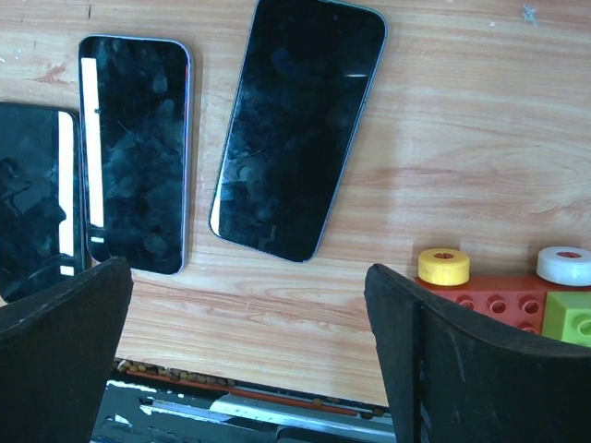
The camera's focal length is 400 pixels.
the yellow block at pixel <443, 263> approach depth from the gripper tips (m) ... 0.038
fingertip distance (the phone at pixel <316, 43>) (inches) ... 5.2
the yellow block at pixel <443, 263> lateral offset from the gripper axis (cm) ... 10.5 right
